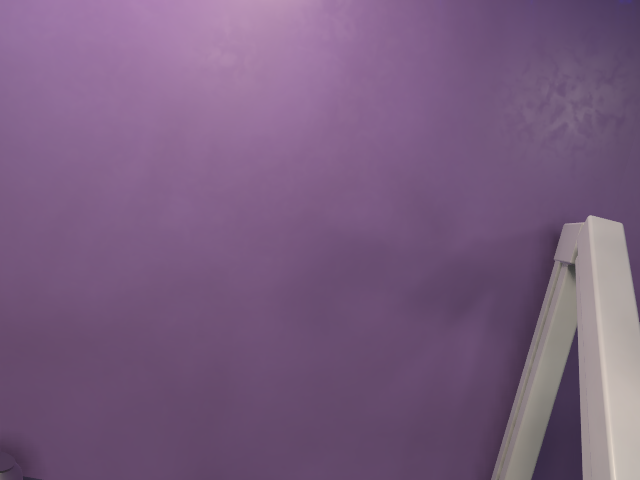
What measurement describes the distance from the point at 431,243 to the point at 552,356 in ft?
0.95

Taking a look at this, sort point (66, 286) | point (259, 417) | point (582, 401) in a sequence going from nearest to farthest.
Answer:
point (582, 401) → point (66, 286) → point (259, 417)

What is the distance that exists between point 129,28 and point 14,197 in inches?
13.53

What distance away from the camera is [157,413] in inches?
43.17

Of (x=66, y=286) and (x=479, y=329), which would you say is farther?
(x=479, y=329)

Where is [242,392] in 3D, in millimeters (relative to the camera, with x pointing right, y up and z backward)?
(-142, -280, -1118)

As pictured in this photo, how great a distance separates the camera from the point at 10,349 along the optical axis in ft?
3.43

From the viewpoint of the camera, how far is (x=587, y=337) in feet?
2.73

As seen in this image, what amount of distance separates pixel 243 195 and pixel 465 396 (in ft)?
1.90

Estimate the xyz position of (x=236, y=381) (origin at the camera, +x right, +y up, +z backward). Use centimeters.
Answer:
(-15.3, -25.9, -111.4)

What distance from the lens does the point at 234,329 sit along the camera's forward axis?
110.4cm

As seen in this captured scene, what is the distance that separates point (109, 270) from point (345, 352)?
450 mm

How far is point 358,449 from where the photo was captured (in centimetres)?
116.4

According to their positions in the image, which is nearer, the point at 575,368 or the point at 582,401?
the point at 582,401

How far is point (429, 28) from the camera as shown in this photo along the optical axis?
110.8 centimetres

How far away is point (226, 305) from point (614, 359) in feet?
2.08

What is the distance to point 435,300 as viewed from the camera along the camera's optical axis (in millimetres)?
1160

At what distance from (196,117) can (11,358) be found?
52.3cm

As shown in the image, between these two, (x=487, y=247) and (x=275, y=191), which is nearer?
(x=275, y=191)

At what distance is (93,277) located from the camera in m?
1.06

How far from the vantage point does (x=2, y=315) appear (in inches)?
40.90

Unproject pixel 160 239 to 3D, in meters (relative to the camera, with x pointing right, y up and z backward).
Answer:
(-0.279, 0.001, -1.068)

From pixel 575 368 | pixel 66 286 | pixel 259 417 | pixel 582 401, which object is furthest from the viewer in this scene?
pixel 575 368
